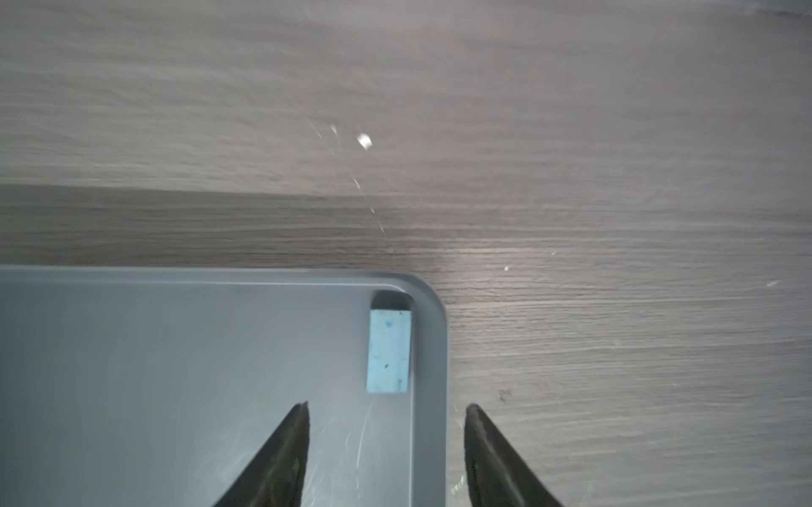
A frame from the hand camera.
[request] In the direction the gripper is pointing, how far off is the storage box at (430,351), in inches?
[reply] 2.6
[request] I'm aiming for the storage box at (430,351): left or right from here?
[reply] right
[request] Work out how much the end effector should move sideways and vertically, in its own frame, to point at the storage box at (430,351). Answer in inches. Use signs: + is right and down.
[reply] [0.8, 1.5]
